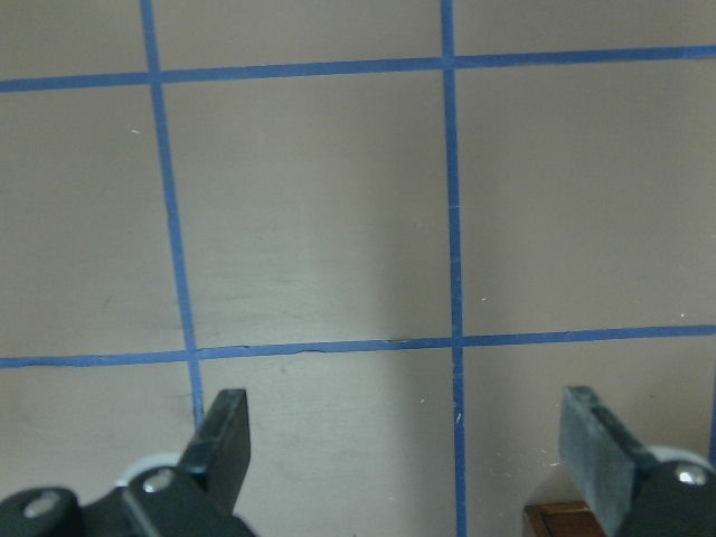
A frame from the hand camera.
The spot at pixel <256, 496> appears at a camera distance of 49.3 centimeters.
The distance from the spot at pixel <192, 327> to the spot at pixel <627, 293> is 38.4 centimeters.
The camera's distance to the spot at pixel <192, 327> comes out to 46.4 centimeters.
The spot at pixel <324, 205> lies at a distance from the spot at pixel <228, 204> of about 8.2 centimeters.
